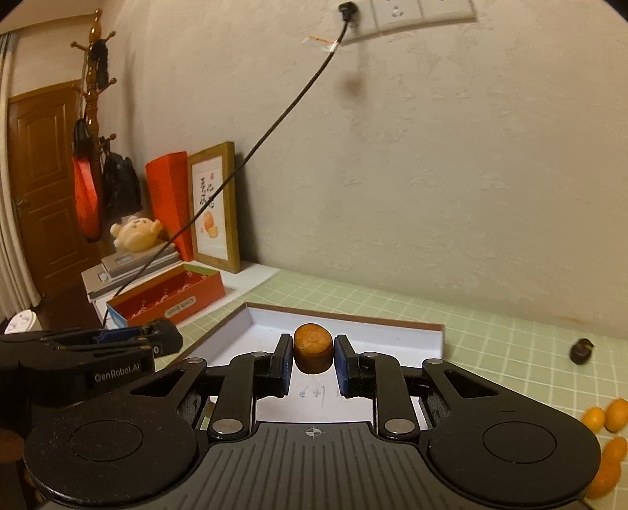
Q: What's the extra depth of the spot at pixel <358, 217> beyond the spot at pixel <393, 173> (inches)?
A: 3.2
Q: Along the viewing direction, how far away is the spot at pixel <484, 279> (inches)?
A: 17.5
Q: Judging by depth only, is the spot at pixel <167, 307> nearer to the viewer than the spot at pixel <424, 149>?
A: no
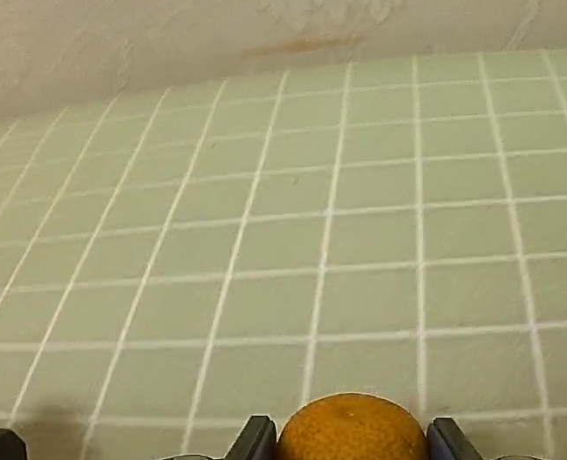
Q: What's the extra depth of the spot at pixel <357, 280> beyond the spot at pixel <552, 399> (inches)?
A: 2.3
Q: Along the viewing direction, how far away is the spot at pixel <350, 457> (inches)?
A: 4.8
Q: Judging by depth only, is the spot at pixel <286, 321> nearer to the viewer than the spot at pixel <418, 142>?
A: yes
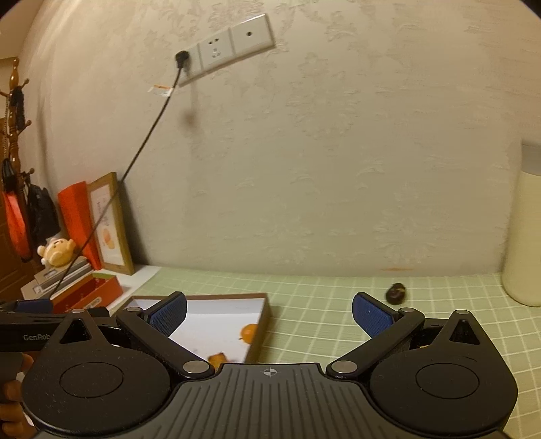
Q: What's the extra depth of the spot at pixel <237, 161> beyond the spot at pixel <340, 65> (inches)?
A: 6.3
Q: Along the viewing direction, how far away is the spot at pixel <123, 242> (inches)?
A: 28.8
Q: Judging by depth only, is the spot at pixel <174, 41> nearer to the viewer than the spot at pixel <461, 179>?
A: no
